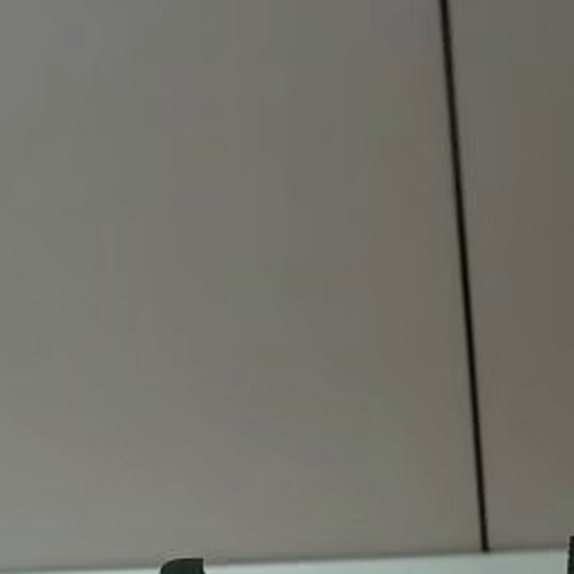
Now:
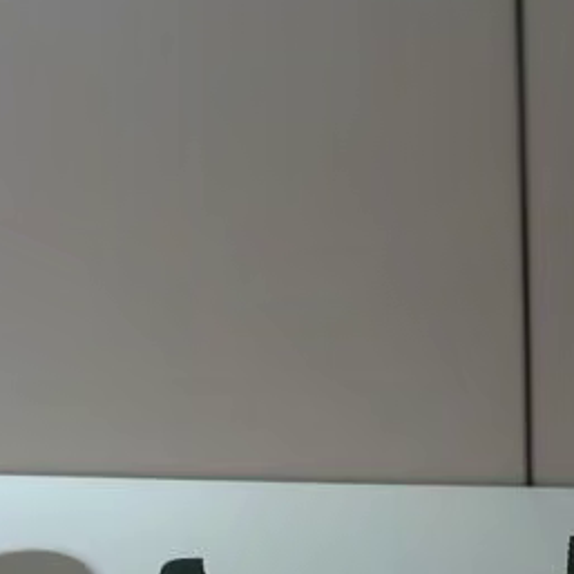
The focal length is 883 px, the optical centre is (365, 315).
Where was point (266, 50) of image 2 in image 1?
[308, 202]
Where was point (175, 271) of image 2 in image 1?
[211, 425]
